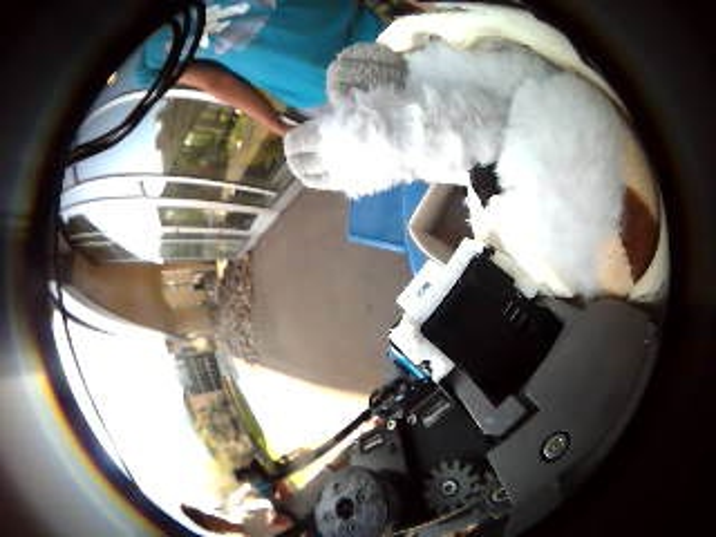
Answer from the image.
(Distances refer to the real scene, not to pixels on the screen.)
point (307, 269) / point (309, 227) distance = 53.3 centimeters
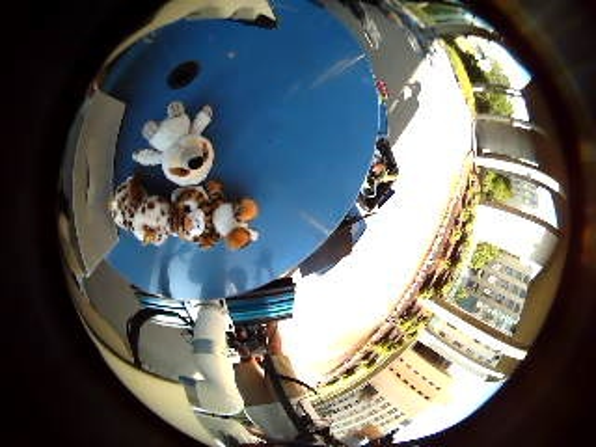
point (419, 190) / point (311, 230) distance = 281.7 centimeters
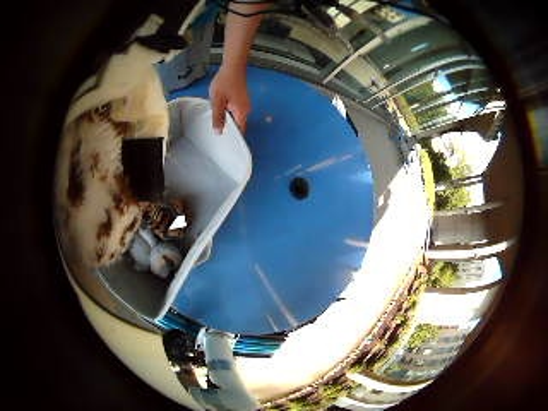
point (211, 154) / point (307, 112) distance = 42.0 centimeters
